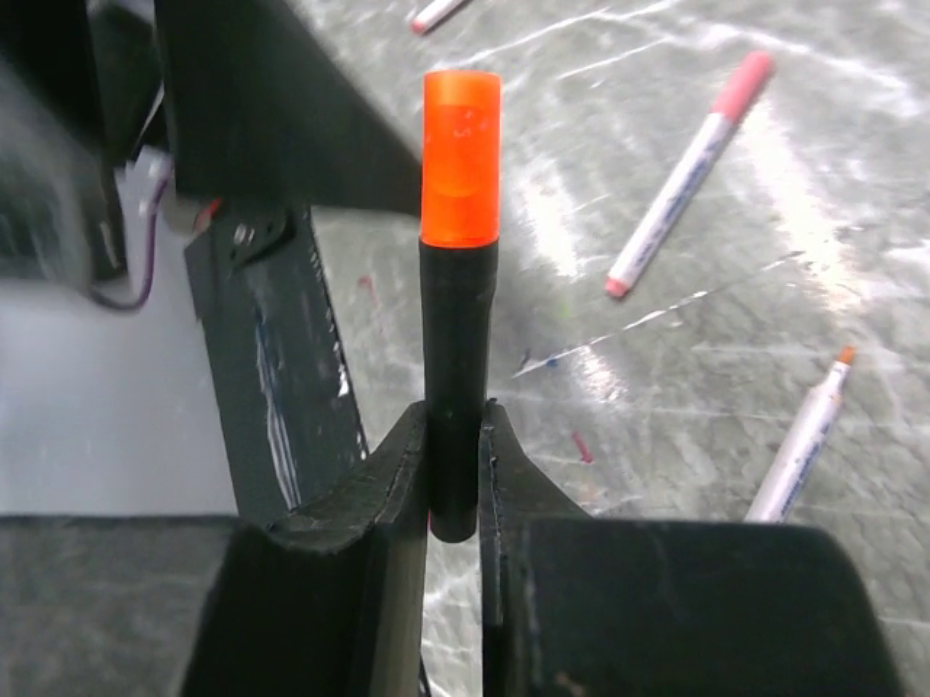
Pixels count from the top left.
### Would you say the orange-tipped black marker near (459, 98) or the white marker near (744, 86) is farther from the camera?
white marker

